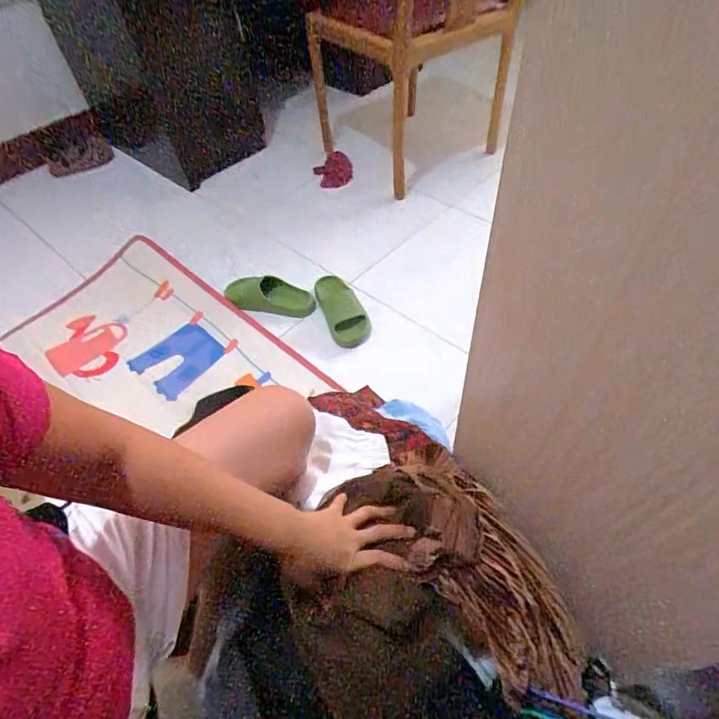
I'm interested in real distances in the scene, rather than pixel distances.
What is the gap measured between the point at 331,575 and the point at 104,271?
117.1 centimetres

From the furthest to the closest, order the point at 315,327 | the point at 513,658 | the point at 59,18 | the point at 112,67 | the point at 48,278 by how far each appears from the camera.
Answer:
the point at 48,278, the point at 315,327, the point at 112,67, the point at 59,18, the point at 513,658

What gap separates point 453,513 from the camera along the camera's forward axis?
1.926ft

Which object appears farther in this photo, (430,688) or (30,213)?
(30,213)

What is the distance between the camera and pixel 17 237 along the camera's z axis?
1371mm

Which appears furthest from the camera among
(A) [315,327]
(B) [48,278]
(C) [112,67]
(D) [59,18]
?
(B) [48,278]

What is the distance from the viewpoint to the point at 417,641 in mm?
556

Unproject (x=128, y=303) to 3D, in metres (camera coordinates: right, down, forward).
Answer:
(-0.639, -0.154, 1.286)

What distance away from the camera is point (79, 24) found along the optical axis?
2.045 feet

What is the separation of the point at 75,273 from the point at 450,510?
1291mm

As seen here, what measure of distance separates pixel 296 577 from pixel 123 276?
108.7 cm

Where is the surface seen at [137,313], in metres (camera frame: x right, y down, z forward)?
(-0.603, -0.125, 1.263)

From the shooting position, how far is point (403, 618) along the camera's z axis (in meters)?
0.553

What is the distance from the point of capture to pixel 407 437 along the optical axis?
0.744 meters

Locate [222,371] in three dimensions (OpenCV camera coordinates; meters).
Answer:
(-0.334, 0.030, 1.133)

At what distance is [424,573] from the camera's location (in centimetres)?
54.3

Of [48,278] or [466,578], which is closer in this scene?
[466,578]

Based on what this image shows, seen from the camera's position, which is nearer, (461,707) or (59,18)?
(461,707)

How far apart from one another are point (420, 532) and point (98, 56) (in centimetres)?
80.3

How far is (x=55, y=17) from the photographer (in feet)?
2.049

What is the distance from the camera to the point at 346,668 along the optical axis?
1.866ft

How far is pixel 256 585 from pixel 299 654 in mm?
105

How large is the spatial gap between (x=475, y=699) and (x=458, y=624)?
0.087 m
